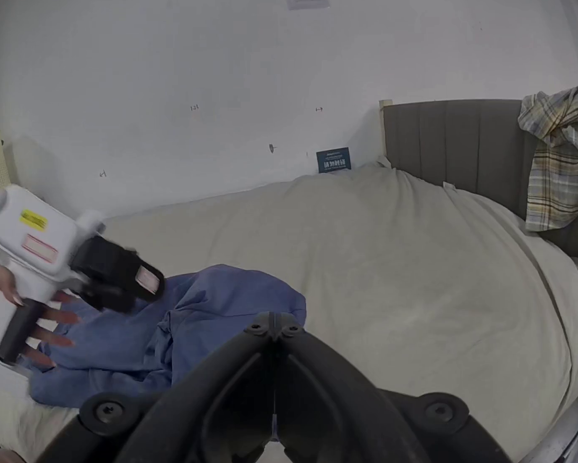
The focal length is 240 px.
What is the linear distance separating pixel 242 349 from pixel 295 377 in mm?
22

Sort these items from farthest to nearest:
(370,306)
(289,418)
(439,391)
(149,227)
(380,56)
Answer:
1. (380,56)
2. (149,227)
3. (370,306)
4. (439,391)
5. (289,418)

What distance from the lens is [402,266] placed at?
1.397ft

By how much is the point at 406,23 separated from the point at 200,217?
4.968ft

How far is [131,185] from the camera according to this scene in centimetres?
111.7

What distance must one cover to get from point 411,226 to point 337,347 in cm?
36.5

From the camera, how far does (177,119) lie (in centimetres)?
101.5

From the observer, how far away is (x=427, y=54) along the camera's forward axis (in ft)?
3.23

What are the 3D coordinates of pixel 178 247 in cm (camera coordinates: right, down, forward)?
(-32.0, 5.0, 64.6)

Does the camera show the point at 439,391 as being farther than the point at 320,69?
No

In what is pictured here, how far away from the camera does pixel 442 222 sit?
516 mm

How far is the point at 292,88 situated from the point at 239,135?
354 millimetres

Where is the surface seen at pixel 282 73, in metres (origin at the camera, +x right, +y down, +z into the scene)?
(-0.021, -0.763, 0.988)

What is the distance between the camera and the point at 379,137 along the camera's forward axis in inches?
46.10

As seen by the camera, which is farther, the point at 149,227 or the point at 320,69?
the point at 320,69

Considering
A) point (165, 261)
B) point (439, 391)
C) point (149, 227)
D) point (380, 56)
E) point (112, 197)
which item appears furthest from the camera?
point (112, 197)

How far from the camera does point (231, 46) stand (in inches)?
35.30

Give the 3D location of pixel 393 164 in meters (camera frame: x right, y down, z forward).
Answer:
(0.507, -0.310, 1.046)

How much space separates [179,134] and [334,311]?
1.11 metres

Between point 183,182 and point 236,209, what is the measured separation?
1.539 feet

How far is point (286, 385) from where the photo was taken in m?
0.08

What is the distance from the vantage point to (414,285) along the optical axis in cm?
37.6

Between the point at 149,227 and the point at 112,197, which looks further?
the point at 112,197
